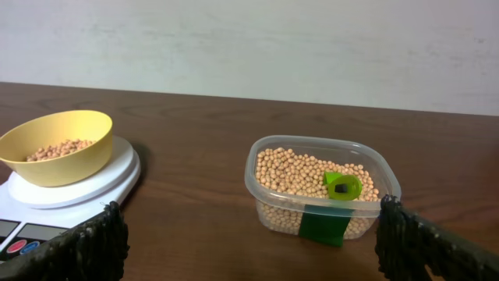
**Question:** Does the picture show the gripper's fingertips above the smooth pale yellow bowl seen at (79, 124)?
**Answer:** no

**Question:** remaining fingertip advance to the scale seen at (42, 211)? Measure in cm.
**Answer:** 14.4

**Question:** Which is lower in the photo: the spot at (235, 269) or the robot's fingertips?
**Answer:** the spot at (235, 269)

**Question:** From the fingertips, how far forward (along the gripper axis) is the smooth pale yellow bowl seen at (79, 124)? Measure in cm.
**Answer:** 25.4

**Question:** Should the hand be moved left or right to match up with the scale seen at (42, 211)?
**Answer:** left

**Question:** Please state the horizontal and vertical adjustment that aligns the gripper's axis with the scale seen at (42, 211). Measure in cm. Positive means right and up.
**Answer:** -22.6, -11.5

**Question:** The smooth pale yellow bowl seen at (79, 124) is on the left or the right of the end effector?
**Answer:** left

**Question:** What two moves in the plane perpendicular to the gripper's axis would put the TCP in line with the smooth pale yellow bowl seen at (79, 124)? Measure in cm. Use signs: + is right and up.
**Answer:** -23.7, -5.6

